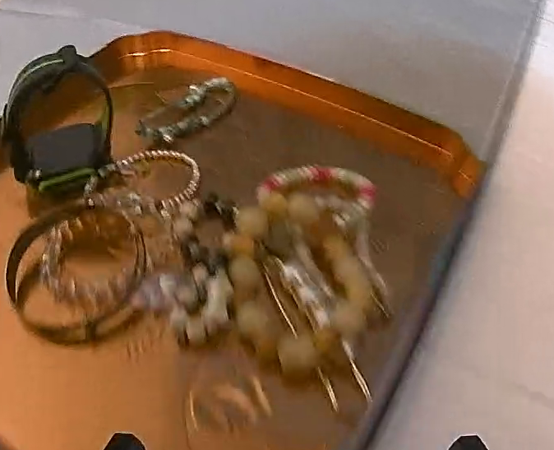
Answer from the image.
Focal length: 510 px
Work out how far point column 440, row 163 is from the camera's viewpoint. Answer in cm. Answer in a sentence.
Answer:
Point column 440, row 163 is at a depth of 27.0 cm.
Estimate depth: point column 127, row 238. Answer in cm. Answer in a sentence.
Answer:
In this image, the depth of point column 127, row 238 is roughly 22.3 cm.
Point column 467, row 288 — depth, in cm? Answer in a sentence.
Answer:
From where the picture was taken, point column 467, row 288 is about 21.2 cm away.
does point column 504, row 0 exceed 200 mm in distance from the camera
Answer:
yes
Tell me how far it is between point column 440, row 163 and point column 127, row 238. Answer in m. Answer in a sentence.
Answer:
Measured in 3D, the distance from point column 440, row 163 to point column 127, row 238 is 0.169 m.
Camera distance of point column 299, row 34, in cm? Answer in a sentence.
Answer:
In camera coordinates, point column 299, row 34 has a depth of 37.8 cm.
